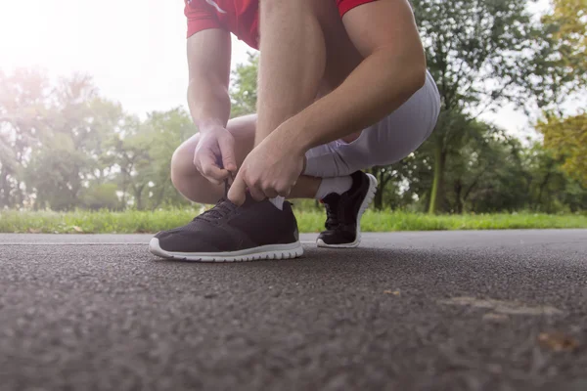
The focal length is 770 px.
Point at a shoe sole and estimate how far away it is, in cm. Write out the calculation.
Position in the image: (231, 255)
Edges: (153, 253), (301, 253)
Span in the image = 301 - 153 = 148 px
True span ≈ 28.6 cm
Distance = focal length · true span / span in the image = 770 · 28.6 / 148 = 148.8 cm
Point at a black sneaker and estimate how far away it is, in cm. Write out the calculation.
Position in the image: (233, 235)
Edges: (149, 244), (295, 227)
Span in the image = √((295 - 149)² + (244 - 227)²) = 147 px
True span ≈ 27.9 cm
Distance = focal length · true span / span in the image = 770 · 27.9 / 147 = 146.1 cm
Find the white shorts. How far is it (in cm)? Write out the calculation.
Position in the image: (381, 138)
Edges: (304, 174), (439, 105)
Span in the image = √((439 - 304)² + (174 - 105)²) = 152 px
True span ≈ 35.5 cm
Distance = focal length · true span / span in the image = 770 · 35.5 / 152 = 179.8 cm
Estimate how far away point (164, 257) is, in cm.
141.9
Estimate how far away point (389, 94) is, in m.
1.341
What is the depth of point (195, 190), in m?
1.855
